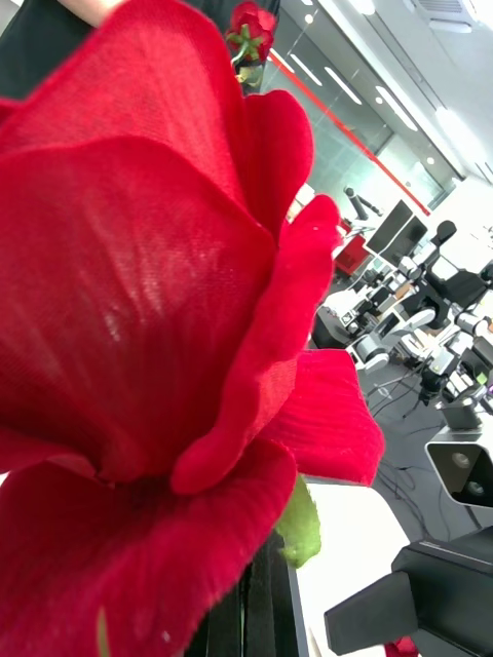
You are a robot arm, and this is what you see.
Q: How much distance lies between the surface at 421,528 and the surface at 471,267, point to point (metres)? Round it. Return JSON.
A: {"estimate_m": 1.7}
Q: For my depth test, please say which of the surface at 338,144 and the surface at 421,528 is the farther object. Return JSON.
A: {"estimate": "surface at 338,144"}
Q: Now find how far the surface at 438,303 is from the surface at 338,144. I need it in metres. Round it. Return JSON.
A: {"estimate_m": 4.8}
